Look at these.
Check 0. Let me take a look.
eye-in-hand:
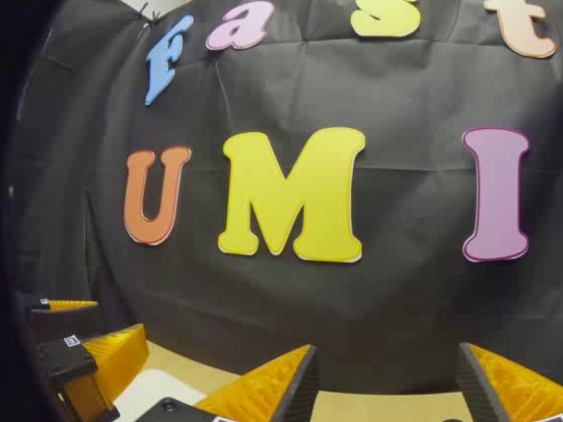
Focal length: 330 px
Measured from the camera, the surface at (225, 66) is 34.9 inches away.
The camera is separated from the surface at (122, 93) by 42.1 inches.
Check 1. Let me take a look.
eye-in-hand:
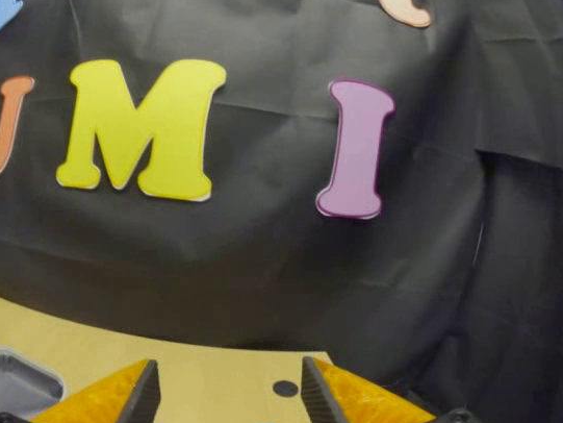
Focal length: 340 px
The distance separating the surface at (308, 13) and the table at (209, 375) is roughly 37.4 inches.
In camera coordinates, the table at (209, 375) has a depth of 24.7 inches.
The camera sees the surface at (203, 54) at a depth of 26.5 inches.
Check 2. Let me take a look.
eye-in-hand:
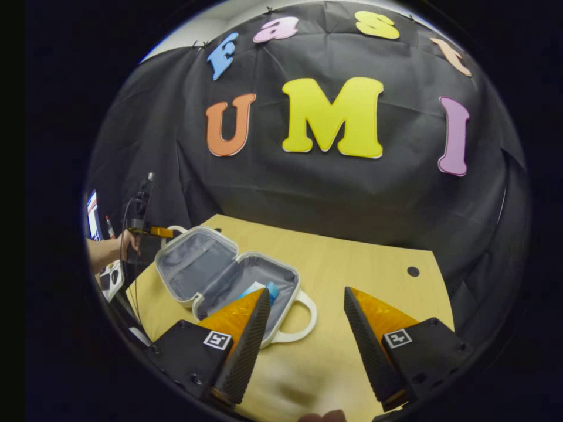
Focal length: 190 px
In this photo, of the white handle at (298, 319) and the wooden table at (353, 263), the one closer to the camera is the white handle.
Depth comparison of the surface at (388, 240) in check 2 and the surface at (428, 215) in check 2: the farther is the surface at (388, 240) in check 2.
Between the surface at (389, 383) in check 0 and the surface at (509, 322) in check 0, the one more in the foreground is the surface at (509, 322) in check 0.
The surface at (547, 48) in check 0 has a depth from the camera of 23.2 inches.
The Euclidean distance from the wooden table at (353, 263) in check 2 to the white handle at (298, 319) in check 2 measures 12.3 inches.
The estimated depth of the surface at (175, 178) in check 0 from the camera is 36.4 inches.
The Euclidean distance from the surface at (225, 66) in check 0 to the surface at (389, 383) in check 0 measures 42.0 inches.
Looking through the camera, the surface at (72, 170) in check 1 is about 26.1 inches away.
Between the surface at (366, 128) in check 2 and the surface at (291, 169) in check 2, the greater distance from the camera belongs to the surface at (291, 169) in check 2.
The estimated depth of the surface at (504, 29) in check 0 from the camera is 24.9 inches.
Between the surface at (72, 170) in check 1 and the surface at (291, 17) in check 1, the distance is 25.2 inches.
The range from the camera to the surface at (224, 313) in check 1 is 30.0 inches.
